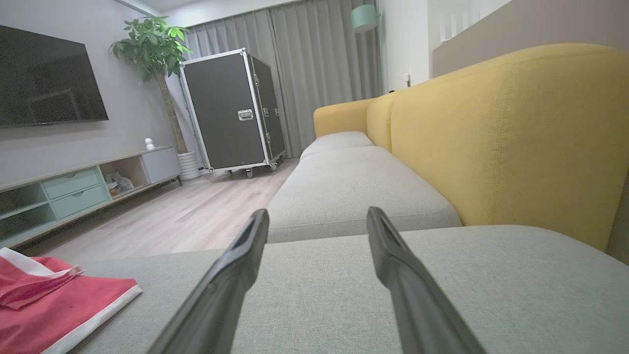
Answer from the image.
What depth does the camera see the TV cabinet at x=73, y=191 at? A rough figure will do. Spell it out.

one hundred seventy-six centimetres

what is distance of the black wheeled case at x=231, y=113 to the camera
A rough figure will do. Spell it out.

two hundred fifty-four centimetres

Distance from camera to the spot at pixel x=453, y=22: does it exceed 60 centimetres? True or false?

true

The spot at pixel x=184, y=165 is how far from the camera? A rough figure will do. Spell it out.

three hundred nine centimetres

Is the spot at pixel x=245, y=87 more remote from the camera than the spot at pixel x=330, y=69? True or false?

false

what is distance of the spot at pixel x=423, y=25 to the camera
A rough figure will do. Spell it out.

one hundred fifty-eight centimetres

